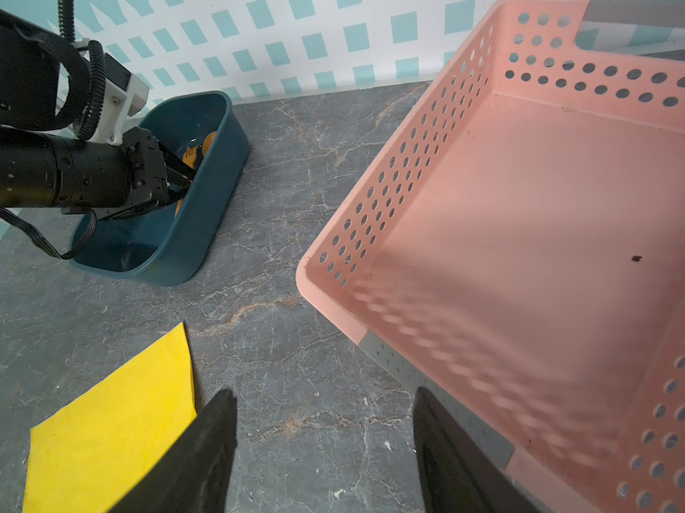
is the spot at <349, 260> more distant from the lens than the spot at <167, 319>
(Y/N) N
is the spot at <89, 311> more distant from the lens than the spot at <402, 393>
(Y/N) Y
is the spot at <290, 271> more distant from the lens than the spot at <299, 33>
(Y/N) N
Report the depth value at the spot at <133, 181>. (Unit: centimetres) Number only. 26.1
Distance between the spot at <89, 311> and the spot at <349, 260> please
(Unit: centimetres) Number only. 36.0
need distance the spot at <299, 33> to the spot at <167, 319>
(Unit: centimetres) Number only. 37.9
